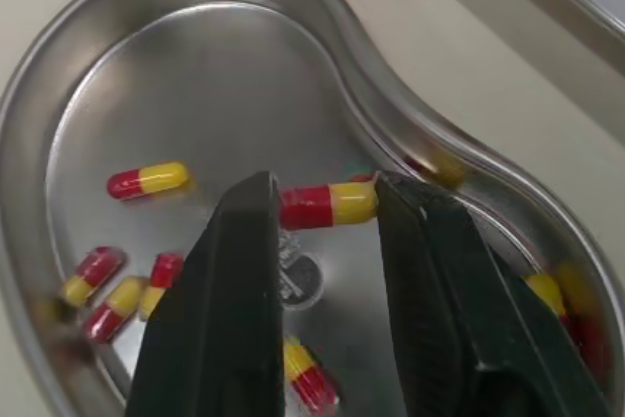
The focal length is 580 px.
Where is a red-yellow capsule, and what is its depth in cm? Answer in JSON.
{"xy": [158, 178], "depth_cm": 16.7}
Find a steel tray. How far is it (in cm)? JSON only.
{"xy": [216, 56], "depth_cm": 18.5}
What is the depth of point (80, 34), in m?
0.18
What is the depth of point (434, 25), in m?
0.18
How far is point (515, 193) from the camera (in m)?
0.13
